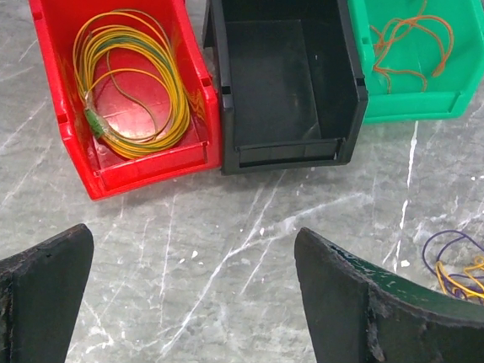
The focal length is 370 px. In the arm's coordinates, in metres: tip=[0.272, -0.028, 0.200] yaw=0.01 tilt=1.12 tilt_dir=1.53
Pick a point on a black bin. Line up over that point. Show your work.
Black bin: pixel (278, 35)
Where the gripper would land: (178, 254)
Gap right in the image ≈ 0.099 m
Gap up in the image ≈ 0.230 m
Image right, in the arm's axes = (cos(yaw), sin(yaw)) = (cos(0.01), sin(0.01)) = (1.000, 0.010)
Image up, in the arm's axes = (-sin(yaw), cos(yaw)) = (-0.010, 1.000)
Move = gap right × image right + gap up × image up = 0.099 × (1.000, 0.010) + 0.230 × (-0.010, 1.000) = (0.097, 0.231) m
Target = tip + move = (0.272, -0.028) + (0.097, 0.231) = (0.369, 0.203) m
Distance to move = √(0.097² + 0.231²) = 0.251 m
Already lined up (within 0.02 m)? 0.251 ≥ 0.02, so no
